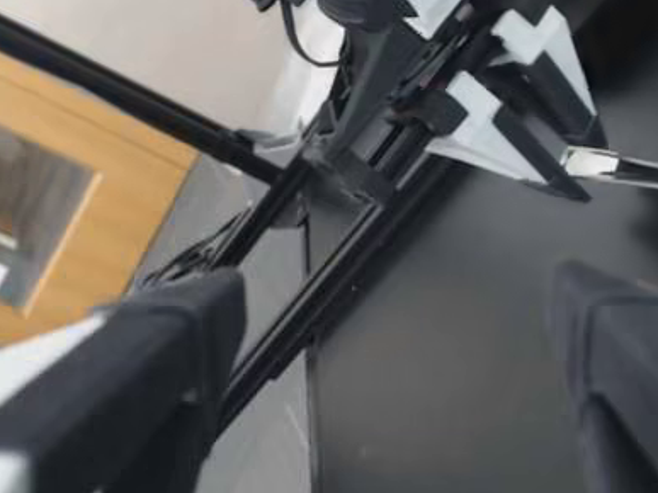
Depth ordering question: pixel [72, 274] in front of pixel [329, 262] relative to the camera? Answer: nope
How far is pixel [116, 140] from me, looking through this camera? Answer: 408.3 centimetres
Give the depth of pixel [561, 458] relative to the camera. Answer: 44.7 centimetres
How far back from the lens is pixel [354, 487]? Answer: 59.6 centimetres
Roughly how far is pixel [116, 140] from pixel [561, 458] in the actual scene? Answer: 377.4 centimetres
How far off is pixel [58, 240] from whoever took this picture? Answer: 430.3 centimetres
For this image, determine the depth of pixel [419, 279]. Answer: 63.6 centimetres
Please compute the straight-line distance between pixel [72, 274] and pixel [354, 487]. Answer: 386.1 centimetres
